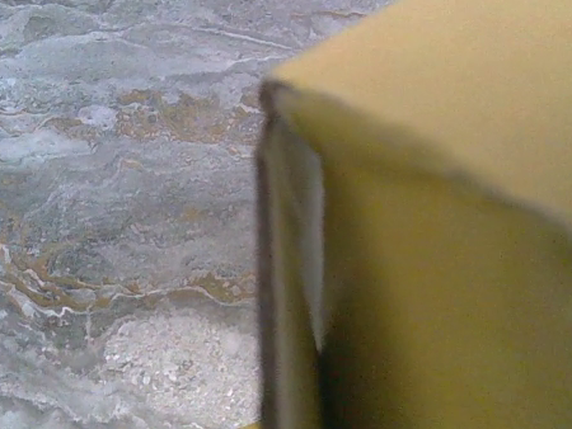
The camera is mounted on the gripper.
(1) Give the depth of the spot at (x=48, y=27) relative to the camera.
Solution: approx. 25.7 cm
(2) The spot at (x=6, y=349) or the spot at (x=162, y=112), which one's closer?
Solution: the spot at (x=6, y=349)
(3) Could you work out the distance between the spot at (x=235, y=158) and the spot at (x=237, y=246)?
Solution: approx. 5.2 cm
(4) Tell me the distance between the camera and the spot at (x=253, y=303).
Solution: approx. 28.7 cm
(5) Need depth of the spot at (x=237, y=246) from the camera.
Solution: approx. 28.7 cm
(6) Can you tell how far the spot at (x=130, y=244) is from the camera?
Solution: approx. 26.0 cm
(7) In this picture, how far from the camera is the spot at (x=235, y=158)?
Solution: approx. 29.5 cm
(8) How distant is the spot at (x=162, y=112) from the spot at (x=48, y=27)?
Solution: approx. 6.4 cm
